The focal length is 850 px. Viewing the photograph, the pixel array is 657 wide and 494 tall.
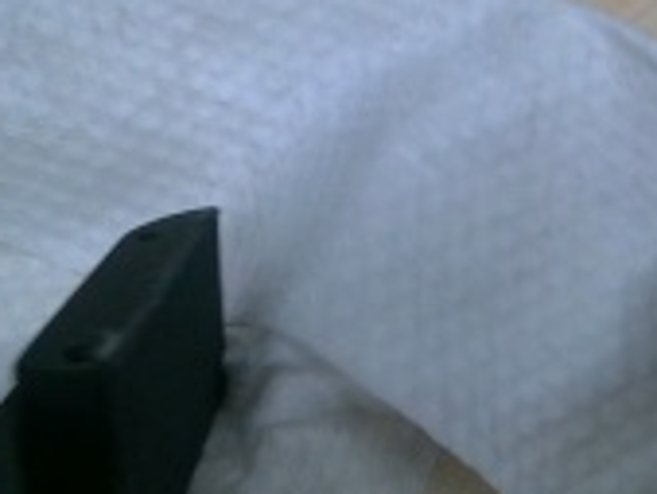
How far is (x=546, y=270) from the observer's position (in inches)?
3.70

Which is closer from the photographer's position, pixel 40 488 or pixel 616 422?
pixel 40 488

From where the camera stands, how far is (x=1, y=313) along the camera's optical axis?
0.106 metres

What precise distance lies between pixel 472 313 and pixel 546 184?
0.065 ft

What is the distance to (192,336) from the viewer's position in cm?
8.4

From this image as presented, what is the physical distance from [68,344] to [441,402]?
51mm

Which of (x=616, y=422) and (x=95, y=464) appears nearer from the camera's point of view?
(x=95, y=464)

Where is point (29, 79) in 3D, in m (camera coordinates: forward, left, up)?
(0.120, 0.041, 0.023)

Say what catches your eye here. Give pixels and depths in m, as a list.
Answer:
- tissue (410,250): 0.107 m

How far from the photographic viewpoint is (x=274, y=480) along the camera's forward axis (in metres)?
0.090

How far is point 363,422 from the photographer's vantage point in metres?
0.100

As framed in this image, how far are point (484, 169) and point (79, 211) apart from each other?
5.2 centimetres

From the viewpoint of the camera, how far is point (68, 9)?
0.120m

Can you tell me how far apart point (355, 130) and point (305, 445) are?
4.3 centimetres

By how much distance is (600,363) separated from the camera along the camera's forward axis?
9.0 cm

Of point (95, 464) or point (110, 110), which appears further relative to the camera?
point (110, 110)

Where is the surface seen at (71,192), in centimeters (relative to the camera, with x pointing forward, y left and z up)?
(10.6, 3.1, 0.7)

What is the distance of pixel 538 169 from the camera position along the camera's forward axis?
107 mm
